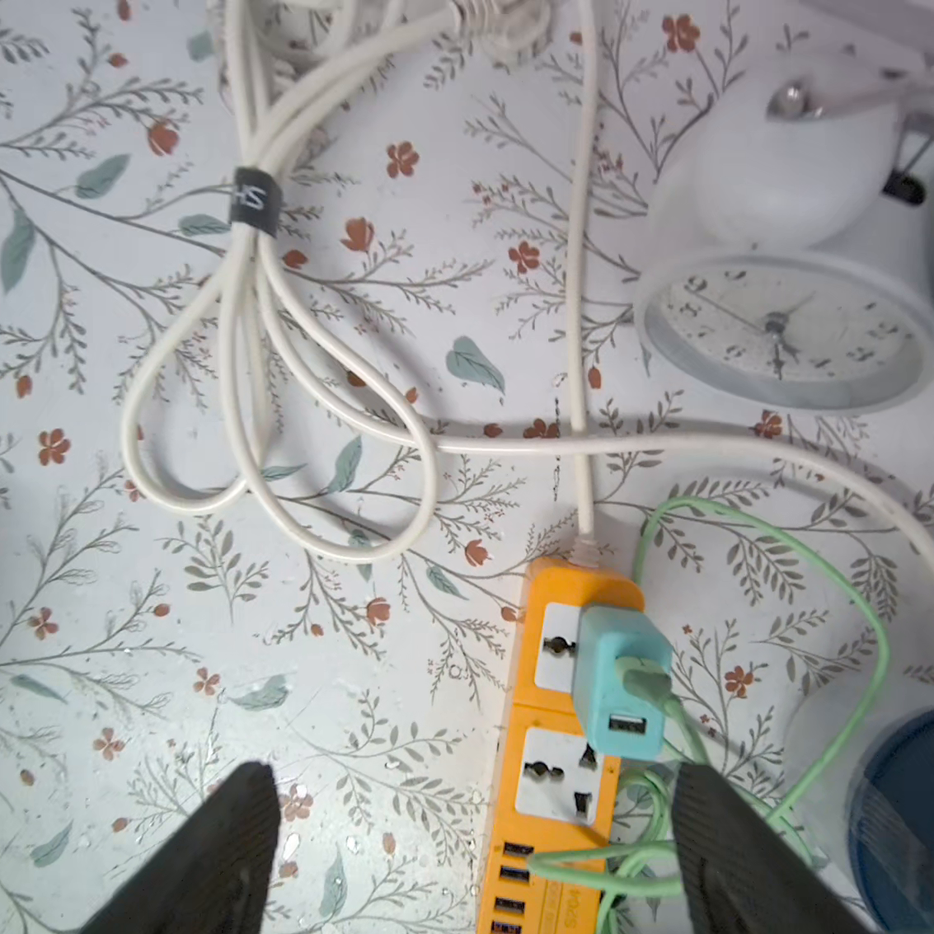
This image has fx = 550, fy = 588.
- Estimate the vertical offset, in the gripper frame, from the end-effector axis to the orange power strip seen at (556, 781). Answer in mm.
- Down: 122 mm.
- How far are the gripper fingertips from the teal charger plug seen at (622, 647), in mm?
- 105 mm.
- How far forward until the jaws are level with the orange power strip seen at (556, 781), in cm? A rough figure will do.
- 10 cm.
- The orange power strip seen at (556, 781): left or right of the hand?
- Right.
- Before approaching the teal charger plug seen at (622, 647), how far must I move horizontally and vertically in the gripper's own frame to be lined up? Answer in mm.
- Right: 49 mm; down: 42 mm.
